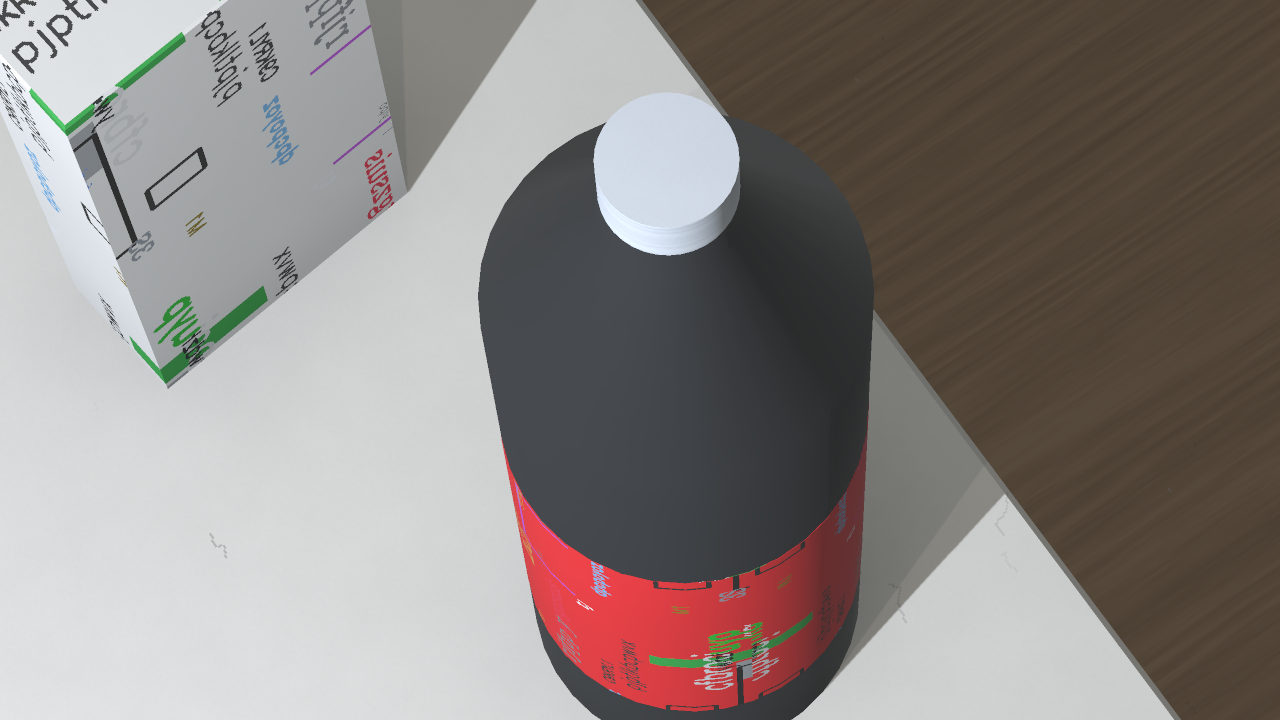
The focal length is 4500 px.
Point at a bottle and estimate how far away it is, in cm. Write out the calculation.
Location: (684, 411)
Endpoints: (496, 406), (868, 406)
Span in pixels = 868 - 496 = 372 px
Actual span: about 8.6 cm
Distance = focal length * actual span / span in pixels = 4500 * 8.6 / 372 = 104.0 cm
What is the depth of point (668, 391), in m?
0.965
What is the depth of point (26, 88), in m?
1.069
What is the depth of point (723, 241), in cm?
93.9
